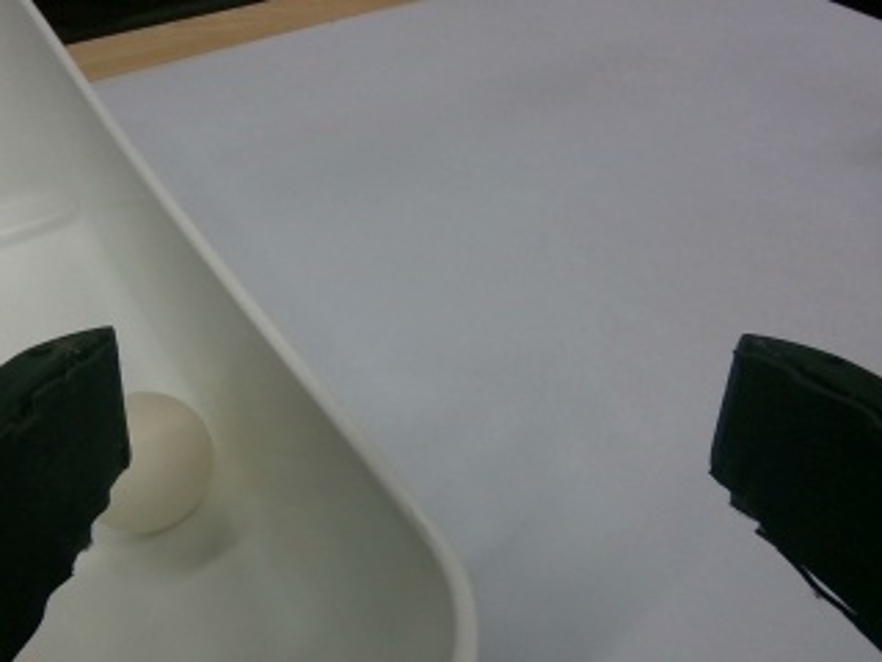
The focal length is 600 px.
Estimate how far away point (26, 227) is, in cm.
26.7
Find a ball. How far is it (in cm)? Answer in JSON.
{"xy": [163, 462], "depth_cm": 18.4}
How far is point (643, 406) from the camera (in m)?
0.228
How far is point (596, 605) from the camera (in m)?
0.180
